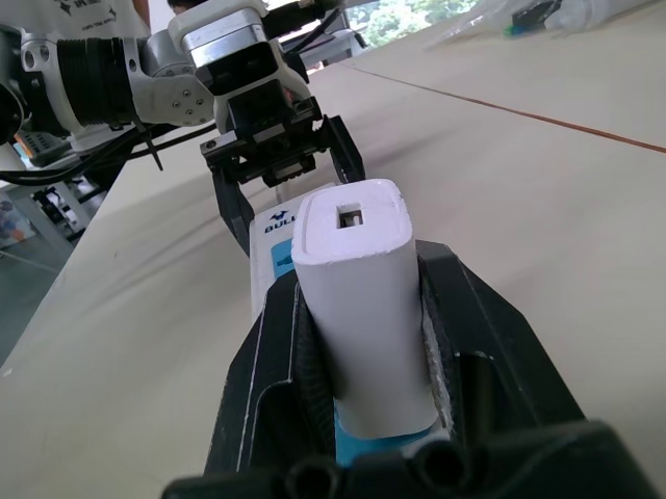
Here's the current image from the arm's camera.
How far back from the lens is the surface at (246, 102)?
Roughly 227 millimetres from the viewpoint.
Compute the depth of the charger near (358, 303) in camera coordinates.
The depth is 70 millimetres.
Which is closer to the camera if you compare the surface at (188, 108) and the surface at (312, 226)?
the surface at (312, 226)
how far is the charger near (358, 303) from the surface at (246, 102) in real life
Just about 188 millimetres.
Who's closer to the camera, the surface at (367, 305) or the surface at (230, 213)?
The surface at (367, 305), it seems.
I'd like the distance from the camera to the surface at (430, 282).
The camera is 73 millimetres from the surface at (430, 282).
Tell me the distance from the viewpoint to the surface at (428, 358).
That's 77 millimetres.
